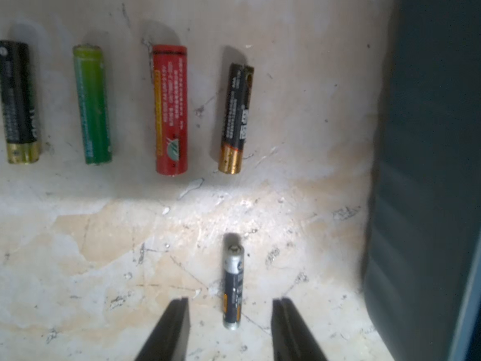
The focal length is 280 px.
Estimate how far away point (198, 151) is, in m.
0.125
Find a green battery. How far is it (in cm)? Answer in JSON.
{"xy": [93, 105], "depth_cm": 10.6}
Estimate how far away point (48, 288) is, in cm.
13.3
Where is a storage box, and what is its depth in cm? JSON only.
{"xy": [473, 121], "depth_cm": 7.5}
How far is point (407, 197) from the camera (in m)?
0.106
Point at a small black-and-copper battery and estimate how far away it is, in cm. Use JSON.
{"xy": [236, 118], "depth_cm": 11.4}
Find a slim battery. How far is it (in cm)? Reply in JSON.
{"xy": [233, 279], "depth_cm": 13.4}
